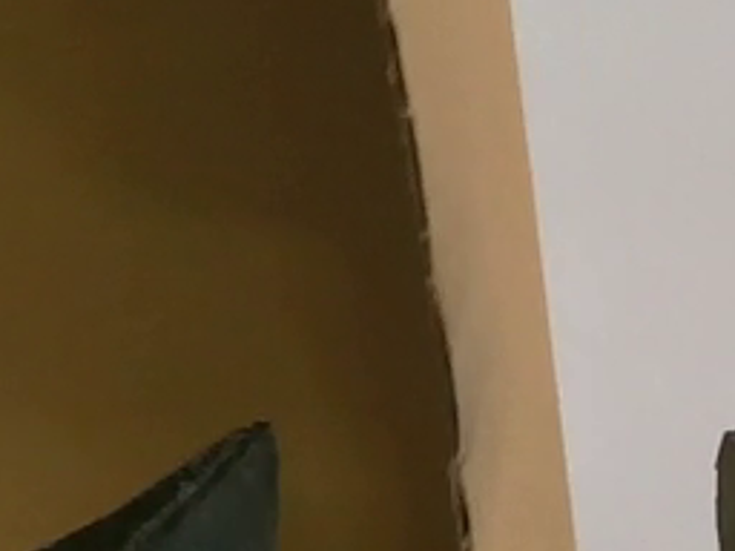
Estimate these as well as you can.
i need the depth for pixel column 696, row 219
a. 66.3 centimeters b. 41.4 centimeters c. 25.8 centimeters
a.
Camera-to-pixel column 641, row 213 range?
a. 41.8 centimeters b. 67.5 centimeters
b.
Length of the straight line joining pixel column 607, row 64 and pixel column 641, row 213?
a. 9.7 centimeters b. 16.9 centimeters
a.
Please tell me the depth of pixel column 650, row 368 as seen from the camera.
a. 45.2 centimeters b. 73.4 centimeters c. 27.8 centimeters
b.
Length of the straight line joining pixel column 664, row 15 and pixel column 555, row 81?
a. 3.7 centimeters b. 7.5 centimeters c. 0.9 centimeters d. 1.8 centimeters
b.
